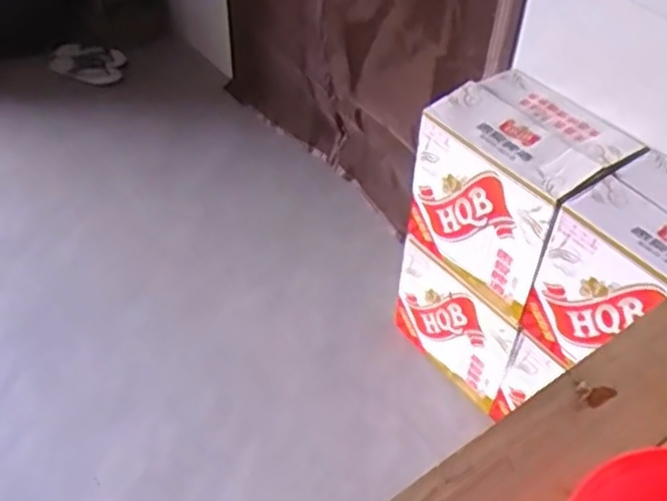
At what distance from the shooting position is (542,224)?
1.127 metres

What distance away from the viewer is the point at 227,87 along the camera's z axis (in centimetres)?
245.5

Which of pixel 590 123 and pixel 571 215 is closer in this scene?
pixel 571 215

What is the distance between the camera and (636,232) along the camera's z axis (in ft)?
3.378

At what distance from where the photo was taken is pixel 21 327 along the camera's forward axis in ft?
5.334

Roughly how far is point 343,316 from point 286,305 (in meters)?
0.161

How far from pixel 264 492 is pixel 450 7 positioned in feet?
3.354

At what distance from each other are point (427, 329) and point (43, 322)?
34.81 inches

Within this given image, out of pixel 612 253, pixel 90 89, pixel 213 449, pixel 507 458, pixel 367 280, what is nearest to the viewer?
pixel 507 458

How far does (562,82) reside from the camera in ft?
4.160

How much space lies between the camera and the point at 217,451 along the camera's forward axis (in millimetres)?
1471

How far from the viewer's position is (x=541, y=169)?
1132 mm

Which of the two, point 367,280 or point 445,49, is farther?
point 367,280

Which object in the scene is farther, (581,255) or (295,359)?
(295,359)

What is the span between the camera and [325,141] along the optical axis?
6.806ft

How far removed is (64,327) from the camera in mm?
1651

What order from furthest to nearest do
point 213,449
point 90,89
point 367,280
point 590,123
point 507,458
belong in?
point 90,89 > point 367,280 > point 213,449 > point 590,123 > point 507,458

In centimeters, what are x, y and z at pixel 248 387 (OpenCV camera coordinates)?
(-18.7, 30.4, 157.1)

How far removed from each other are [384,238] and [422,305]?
0.326m

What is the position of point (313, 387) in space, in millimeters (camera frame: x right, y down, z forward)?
(-44, 301, 1556)

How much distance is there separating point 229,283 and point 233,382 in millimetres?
308

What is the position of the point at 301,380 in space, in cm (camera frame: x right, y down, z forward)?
(-7.1, 28.8, 156.7)

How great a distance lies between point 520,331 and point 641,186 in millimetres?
333
